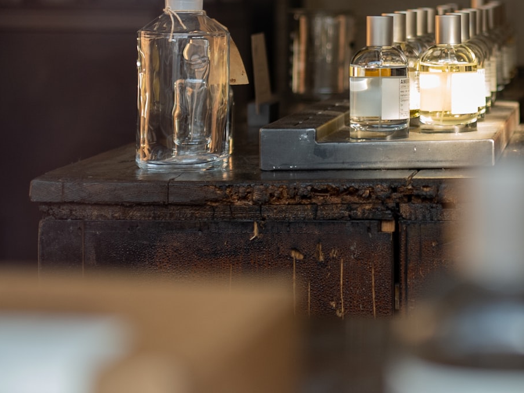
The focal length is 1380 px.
[request] At what distance from the camera does the wooden table appear in mm? Just the number.
[reply] 1198
[request] At what distance from the camera does the spot at 515,290 appear in mm? Just the number.
[reply] 618
[request] At what distance from the camera does the metal tray appear in mm? Just the number.
[reply] 1223
[request] At what distance from the camera does the glass vial at 183,79 appear in mm? Just the number.
[reply] 1255
[request] At what distance from the camera does the spot at 462,283 appear in mm? Just the number.
[reply] 624
